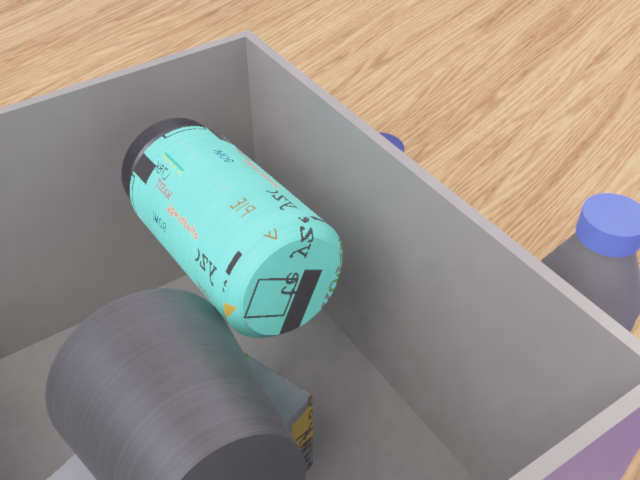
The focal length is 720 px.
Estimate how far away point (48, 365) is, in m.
0.457
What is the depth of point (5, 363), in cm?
45.8
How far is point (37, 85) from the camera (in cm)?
70.0
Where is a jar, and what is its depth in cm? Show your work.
Position in the image: (232, 227)
Edges: (186, 273), (268, 175)
Apparent size = √((268 - 186)² + (273 - 175)²) = 128 px
Physical size ≈ 6.0 cm
Distance = focal length × physical size / apparent size = 720 × 6.0 / 128 = 33.8 cm
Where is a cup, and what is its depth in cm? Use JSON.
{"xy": [166, 396], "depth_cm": 25.7}
